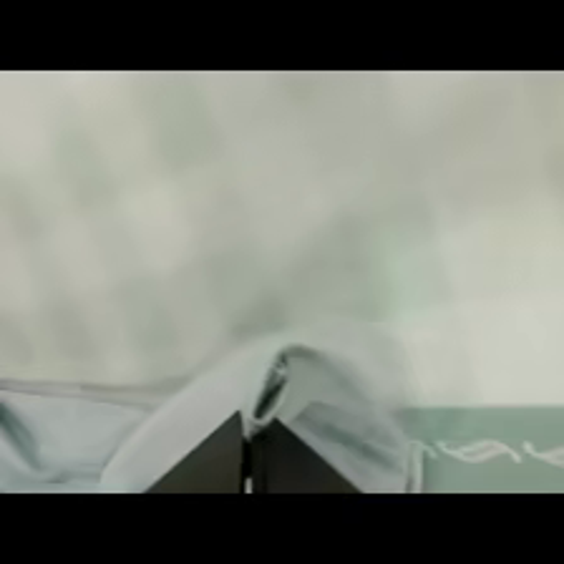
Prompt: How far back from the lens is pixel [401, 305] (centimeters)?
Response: ~24 cm

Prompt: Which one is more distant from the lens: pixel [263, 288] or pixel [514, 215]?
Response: Pixel [263, 288]

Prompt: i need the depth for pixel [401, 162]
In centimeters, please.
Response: ~21 cm

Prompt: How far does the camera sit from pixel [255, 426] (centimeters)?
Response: ~18 cm

